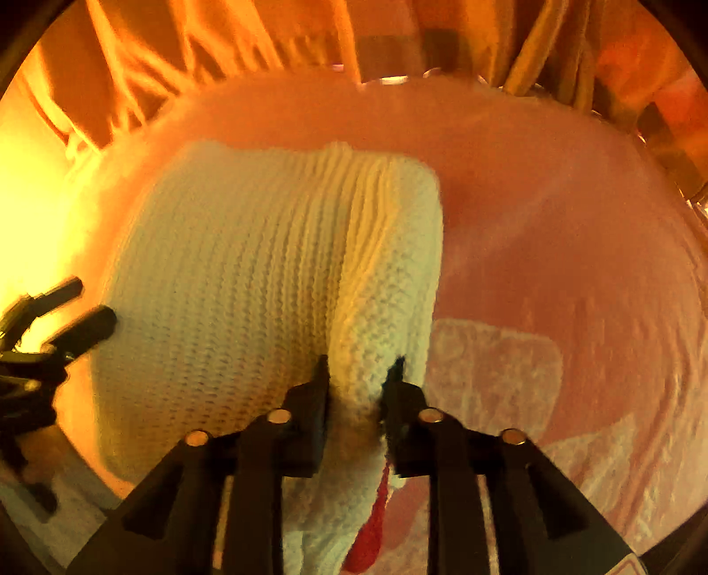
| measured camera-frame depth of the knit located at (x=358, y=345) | 0.097 m |
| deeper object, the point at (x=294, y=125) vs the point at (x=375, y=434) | the point at (x=294, y=125) |
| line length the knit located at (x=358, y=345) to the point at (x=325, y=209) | 0.077 m |
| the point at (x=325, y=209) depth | 0.137 m |
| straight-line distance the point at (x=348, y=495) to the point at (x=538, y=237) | 0.214 m |
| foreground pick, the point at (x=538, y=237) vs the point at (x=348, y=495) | the point at (x=348, y=495) |
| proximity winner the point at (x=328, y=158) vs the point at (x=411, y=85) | the point at (x=328, y=158) |
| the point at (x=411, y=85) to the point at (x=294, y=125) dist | 0.166 m |
